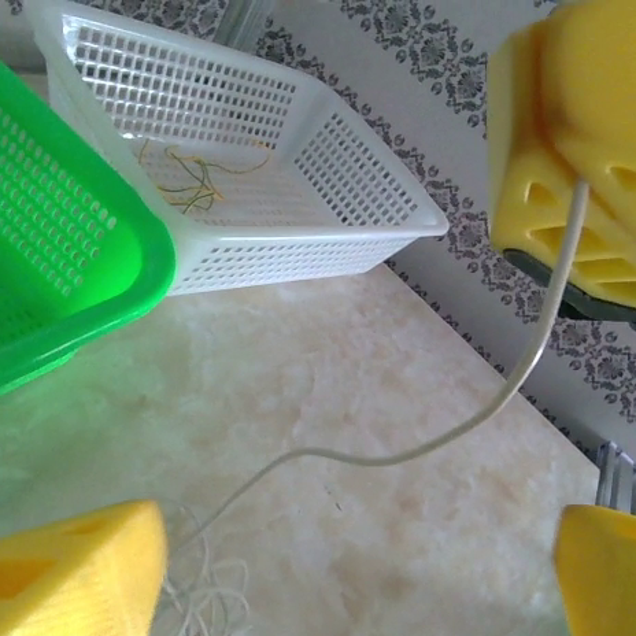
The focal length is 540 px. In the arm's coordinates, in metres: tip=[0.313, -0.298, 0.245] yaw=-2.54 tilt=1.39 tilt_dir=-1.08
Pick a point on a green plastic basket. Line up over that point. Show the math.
Green plastic basket: pixel (50, 254)
Where the gripper would land: (360, 530)
Gap right in the image ≈ -0.120 m
Gap up in the image ≈ 0.249 m
Image right, in the arm's axes = (cos(yaw), sin(yaw)) = (cos(-2.54), sin(-2.54)) = (-0.824, -0.566)
Image up, in the arm's axes = (-sin(yaw), cos(yaw)) = (0.566, -0.824)
Move = gap right × image right + gap up × image up = -0.120 × (-0.824, -0.566) + 0.249 × (0.566, -0.824) = (0.240, -0.137) m
Target = tip + move = (0.313, -0.298) + (0.240, -0.137) = (0.553, -0.435) m
Length of the move = √(0.240² + (-0.137)²) = 0.276 m
Already lined up (within 0.02 m)? 0.276 ≥ 0.02, so no
